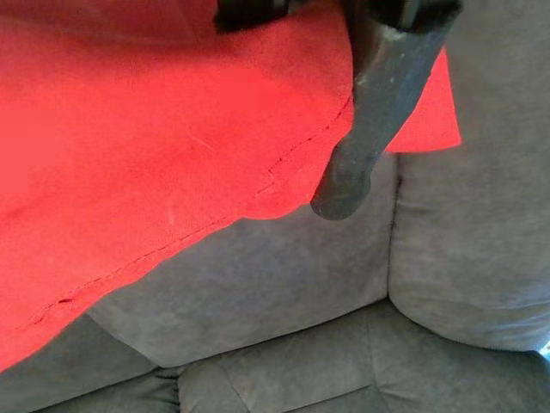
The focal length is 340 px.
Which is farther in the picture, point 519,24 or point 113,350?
point 113,350

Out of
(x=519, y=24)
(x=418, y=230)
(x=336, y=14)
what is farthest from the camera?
(x=418, y=230)

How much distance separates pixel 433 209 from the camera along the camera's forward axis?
0.403 meters

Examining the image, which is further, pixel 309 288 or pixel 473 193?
pixel 309 288

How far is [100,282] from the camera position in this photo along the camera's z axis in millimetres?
71

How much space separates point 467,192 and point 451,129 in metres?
0.309

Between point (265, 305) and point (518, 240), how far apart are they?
358 mm

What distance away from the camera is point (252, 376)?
621 millimetres

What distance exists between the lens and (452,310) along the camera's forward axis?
52.7 centimetres

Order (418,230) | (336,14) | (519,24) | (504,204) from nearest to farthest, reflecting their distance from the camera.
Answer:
(336,14)
(519,24)
(504,204)
(418,230)

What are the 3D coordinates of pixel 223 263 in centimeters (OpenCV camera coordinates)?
(-7.3, 7.1, 45.7)

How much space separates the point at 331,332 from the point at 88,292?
61.3 cm

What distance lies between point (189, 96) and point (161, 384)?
2.468 feet

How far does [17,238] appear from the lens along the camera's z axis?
61 mm

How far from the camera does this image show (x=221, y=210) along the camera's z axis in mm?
63

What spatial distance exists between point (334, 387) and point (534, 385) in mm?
318

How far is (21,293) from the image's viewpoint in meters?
0.061

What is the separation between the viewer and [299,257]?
48.1cm

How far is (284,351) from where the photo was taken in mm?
626

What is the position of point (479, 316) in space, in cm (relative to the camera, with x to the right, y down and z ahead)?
(31.0, 16.2, 51.3)

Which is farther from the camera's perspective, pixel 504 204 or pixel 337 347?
pixel 337 347

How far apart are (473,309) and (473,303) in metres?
0.018

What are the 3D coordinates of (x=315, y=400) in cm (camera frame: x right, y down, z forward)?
(6.6, 33.0, 58.4)
